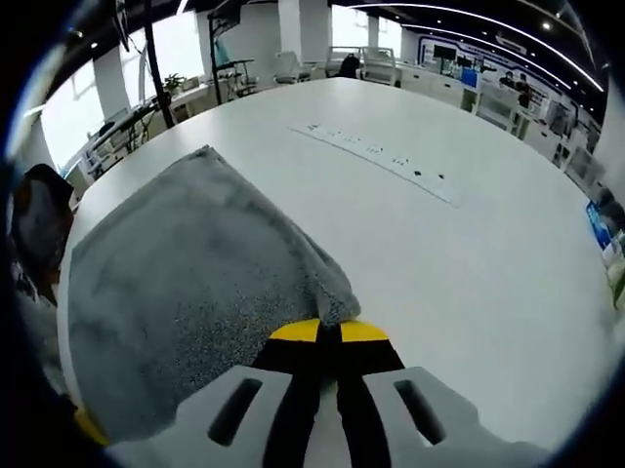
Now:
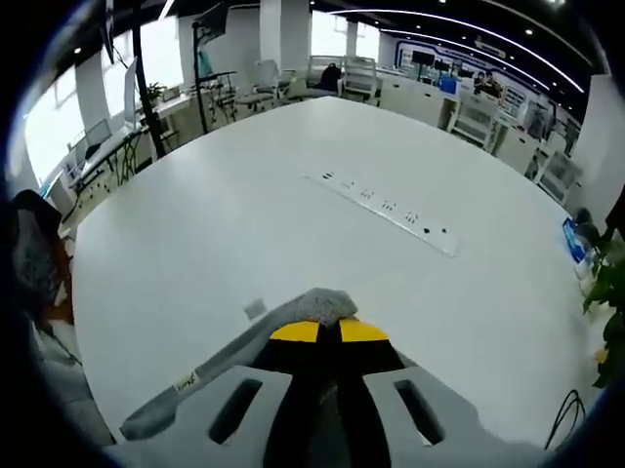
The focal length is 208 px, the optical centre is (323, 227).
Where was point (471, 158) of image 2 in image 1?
[484, 130]
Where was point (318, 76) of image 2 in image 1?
[338, 67]
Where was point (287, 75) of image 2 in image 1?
[308, 67]
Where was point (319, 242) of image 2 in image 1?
[286, 179]
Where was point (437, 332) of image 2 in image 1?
[425, 297]
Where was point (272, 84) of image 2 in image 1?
[293, 75]
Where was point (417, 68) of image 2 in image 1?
[439, 63]
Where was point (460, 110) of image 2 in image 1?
[480, 102]
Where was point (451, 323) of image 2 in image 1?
[449, 286]
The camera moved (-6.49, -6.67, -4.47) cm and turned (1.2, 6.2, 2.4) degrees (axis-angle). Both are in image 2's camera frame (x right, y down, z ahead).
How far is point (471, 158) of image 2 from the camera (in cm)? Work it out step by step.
In image 1: (484, 130)
Lens distortion: too large to triangulate
Depth by eye ≈ 49.8 cm
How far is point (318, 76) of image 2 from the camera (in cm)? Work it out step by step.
In image 1: (338, 67)
Lens distortion: too large to triangulate
Depth by eye ≈ 225.2 cm
